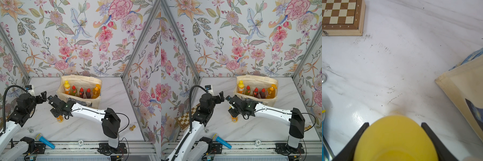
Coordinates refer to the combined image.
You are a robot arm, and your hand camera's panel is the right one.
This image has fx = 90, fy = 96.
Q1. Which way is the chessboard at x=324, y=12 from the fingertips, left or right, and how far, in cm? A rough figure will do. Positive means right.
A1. -23

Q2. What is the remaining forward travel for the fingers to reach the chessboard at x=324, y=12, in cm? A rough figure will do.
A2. 28

